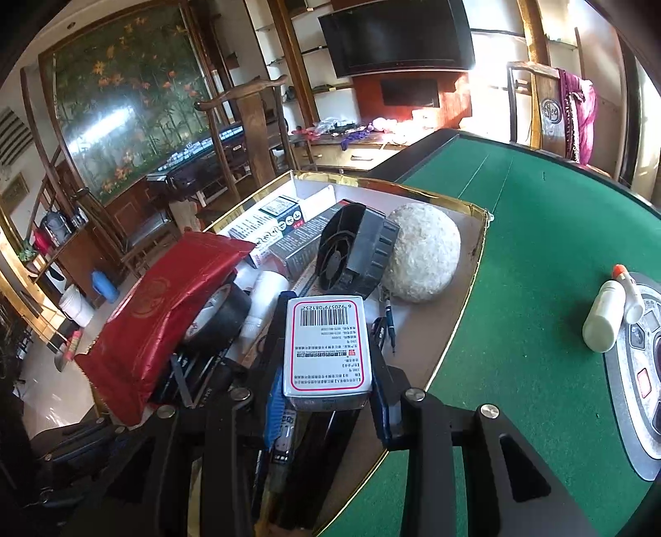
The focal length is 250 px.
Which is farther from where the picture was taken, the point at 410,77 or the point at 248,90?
the point at 410,77

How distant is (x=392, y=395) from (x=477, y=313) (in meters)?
0.127

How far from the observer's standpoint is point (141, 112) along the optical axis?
5.514ft

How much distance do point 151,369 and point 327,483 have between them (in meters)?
0.126

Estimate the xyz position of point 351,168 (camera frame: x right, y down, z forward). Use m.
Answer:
(0.220, -0.986, 2.091)

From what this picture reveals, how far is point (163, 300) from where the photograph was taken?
6.18 inches

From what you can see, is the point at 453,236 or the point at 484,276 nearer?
the point at 453,236

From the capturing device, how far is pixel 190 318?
16.3cm

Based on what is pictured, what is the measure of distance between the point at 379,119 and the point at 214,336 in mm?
2386

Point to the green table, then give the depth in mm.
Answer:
[537, 269], 176 mm

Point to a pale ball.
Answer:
(426, 252)

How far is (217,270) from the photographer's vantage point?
0.590 feet

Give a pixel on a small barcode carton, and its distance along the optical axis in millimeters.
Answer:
[326,347], 100 millimeters

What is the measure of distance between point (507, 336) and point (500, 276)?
0.062 metres

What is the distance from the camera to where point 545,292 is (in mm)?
158

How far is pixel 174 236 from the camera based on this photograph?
1.447m

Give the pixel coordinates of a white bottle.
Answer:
[603,318]

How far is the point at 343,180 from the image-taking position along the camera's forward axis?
26.4cm

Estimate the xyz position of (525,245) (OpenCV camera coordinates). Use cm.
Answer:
(20.1, -3.5, 19.9)

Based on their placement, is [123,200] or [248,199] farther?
[123,200]

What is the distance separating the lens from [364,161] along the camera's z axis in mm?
1982
